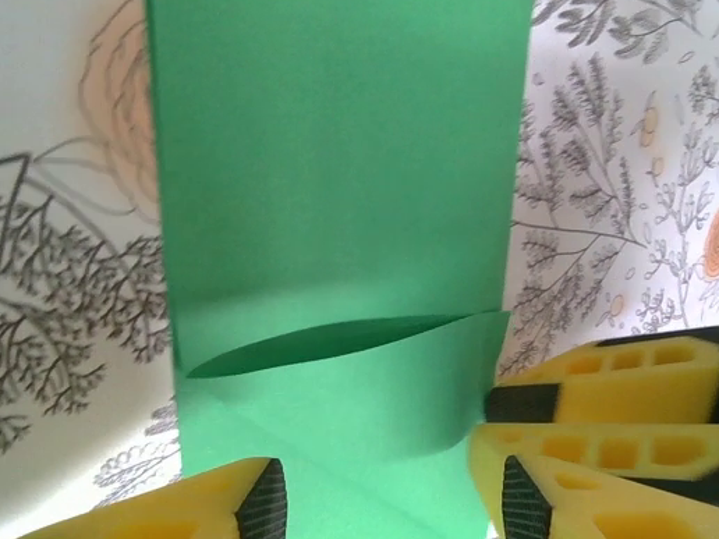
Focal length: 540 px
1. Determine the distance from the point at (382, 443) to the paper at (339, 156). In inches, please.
~3.0 inches
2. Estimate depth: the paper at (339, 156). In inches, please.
~4.5 inches
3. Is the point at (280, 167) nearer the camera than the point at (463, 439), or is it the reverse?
The point at (280, 167)
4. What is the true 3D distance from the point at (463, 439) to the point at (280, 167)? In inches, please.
~3.9 inches
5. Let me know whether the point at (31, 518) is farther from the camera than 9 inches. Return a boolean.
False
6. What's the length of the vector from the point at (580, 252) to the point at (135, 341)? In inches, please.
~5.6 inches
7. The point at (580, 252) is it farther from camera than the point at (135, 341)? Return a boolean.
True
